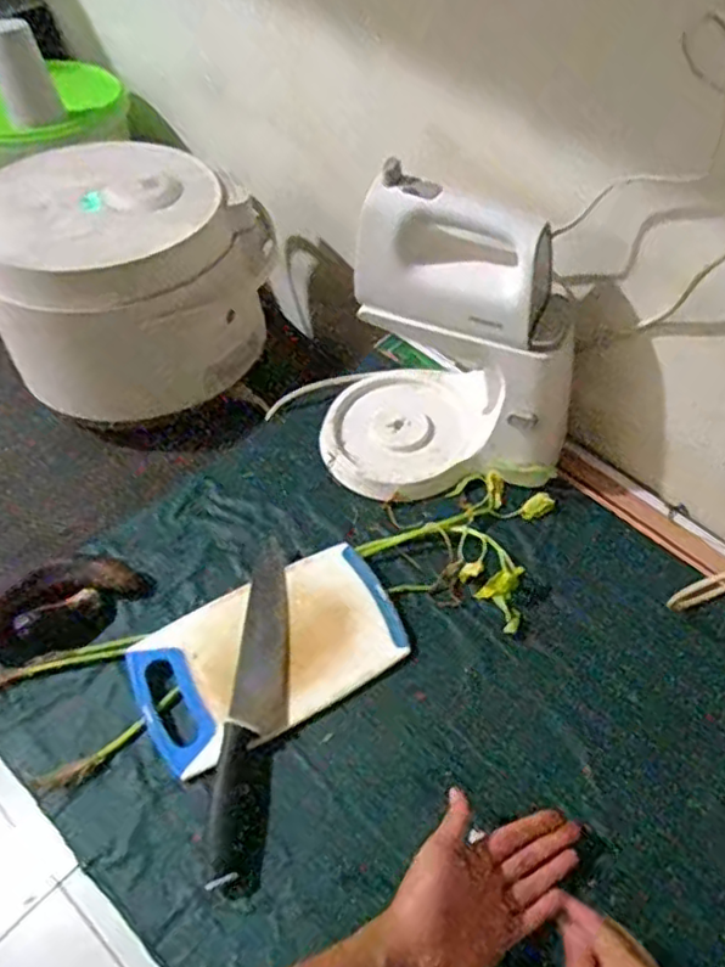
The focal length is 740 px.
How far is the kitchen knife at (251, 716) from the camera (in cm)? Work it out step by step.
Opposite edges: (276, 542), (212, 892)
True size parallel to the image plane ≈ 32.4 cm
Size in pixels = √((276 − 212)² + (892 − 542)²) = 356 px
Depth = focal length × true size ÷ size in pixels = 740 × 32.4 ÷ 356 = 67.3 cm
